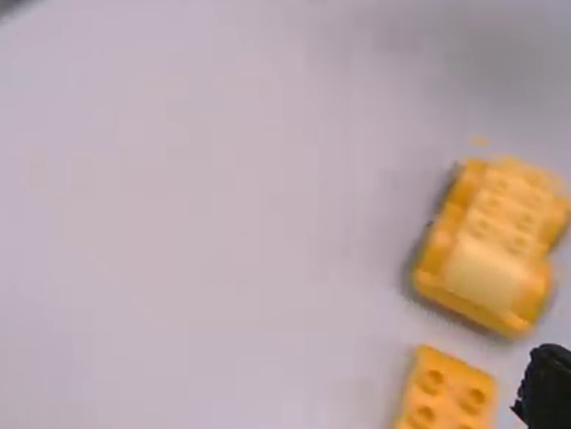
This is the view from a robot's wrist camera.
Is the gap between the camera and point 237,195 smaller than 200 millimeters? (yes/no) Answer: no
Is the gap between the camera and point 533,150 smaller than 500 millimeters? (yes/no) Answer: yes
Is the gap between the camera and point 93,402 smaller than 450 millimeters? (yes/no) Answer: yes
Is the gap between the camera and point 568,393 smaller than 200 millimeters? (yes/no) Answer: yes
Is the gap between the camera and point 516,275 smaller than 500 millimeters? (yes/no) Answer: yes
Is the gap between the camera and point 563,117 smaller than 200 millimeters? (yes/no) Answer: no
